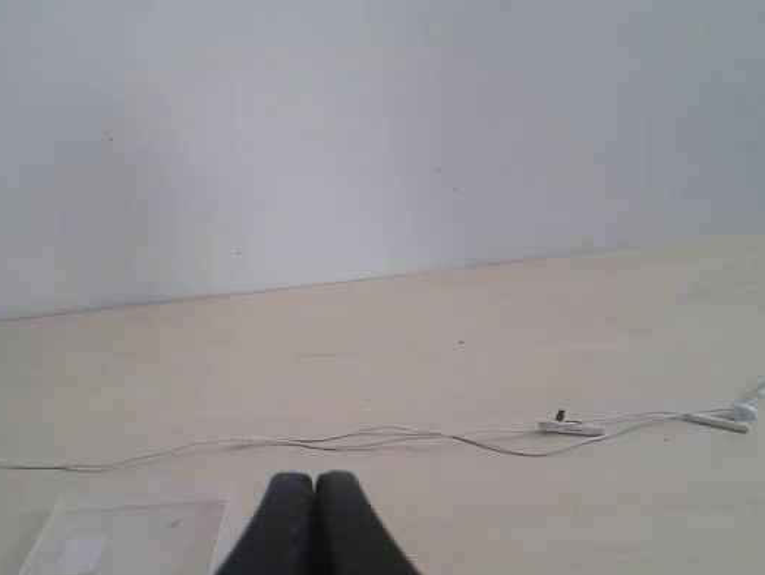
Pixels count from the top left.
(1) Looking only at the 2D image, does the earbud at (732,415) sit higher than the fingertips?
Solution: Yes.
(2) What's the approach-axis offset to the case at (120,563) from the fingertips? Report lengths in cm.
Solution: Roughly 23.2 centimetres.
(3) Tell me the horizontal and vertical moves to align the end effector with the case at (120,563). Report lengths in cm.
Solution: Move 10.4 centimetres to the left and 19.2 centimetres down to align with the case at (120,563).
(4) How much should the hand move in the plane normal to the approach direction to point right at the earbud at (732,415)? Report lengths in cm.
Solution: To line the gripper up with the earbud at (732,415) in its own frame, it should move 26.0 centimetres to the right and 13.5 centimetres down.
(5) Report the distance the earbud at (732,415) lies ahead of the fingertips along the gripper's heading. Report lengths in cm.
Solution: 29.6 centimetres ahead.
